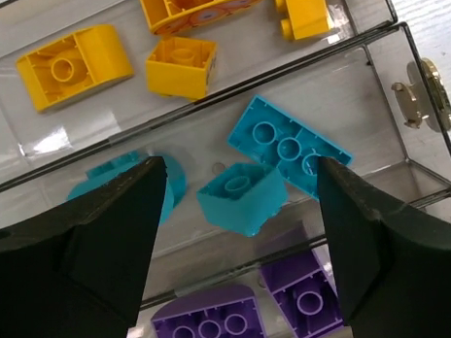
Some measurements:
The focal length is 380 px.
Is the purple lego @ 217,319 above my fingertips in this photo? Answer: no
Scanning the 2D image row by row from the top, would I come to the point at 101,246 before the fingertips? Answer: no
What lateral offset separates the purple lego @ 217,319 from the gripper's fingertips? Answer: 0.6 in to the left
